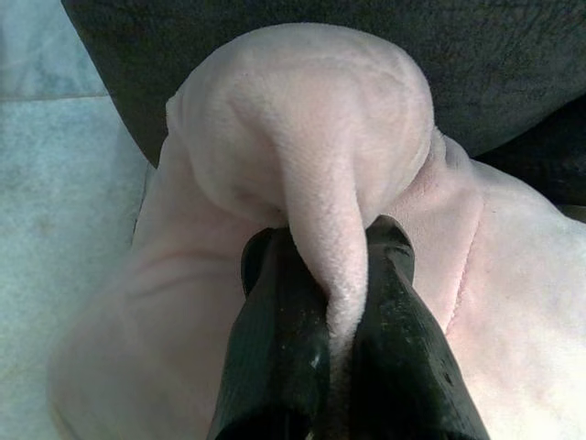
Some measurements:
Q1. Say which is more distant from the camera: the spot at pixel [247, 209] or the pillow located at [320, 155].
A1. The spot at pixel [247, 209].

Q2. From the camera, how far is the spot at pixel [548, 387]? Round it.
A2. 10 cm.

